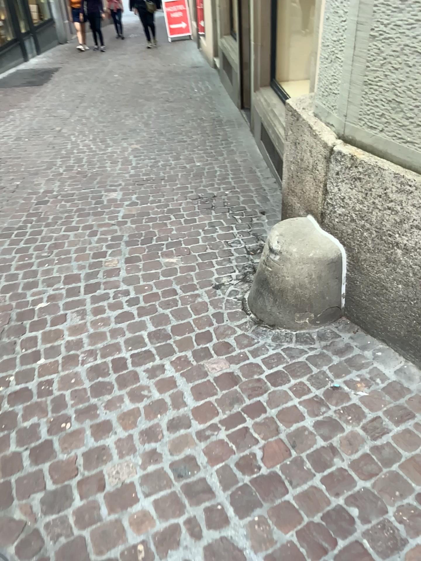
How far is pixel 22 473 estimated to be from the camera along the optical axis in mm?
1589

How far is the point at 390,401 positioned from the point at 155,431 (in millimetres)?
856

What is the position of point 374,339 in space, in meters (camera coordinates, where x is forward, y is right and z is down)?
(1.96, 0.70, 0.28)

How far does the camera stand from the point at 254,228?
2971mm

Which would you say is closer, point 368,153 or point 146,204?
point 368,153

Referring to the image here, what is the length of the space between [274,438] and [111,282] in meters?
1.34

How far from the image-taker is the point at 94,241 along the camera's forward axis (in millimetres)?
3018

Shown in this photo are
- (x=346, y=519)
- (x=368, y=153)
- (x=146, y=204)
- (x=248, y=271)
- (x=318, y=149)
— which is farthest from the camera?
(x=146, y=204)

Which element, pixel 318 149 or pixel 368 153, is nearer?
pixel 368 153

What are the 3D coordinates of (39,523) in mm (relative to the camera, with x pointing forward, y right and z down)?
(1437, -525, 770)

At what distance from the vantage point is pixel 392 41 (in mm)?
1491

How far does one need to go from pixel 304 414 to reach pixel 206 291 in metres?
0.92

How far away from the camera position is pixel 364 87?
1.65 meters

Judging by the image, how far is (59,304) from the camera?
2.45 meters

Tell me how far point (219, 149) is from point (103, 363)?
9.58 feet

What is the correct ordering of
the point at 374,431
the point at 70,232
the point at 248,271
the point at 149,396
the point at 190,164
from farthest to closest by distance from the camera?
1. the point at 190,164
2. the point at 70,232
3. the point at 248,271
4. the point at 149,396
5. the point at 374,431

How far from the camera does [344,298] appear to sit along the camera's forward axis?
209 centimetres

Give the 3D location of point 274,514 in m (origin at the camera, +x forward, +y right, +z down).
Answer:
(1.38, 0.19, 0.71)

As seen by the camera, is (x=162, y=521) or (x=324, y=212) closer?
(x=162, y=521)

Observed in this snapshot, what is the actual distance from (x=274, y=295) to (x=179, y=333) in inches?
18.3

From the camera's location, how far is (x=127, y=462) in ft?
5.20

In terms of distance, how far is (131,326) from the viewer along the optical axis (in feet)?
7.30

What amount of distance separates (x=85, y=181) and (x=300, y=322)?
259cm
